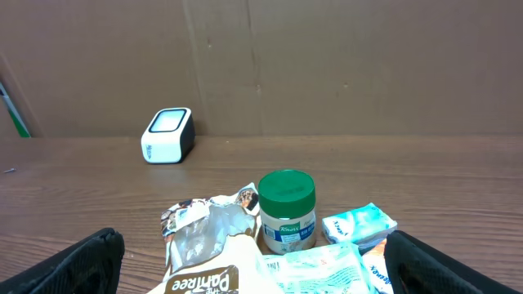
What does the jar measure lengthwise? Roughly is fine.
0.09 m
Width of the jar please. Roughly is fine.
0.06 m
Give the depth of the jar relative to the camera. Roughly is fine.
0.30 m
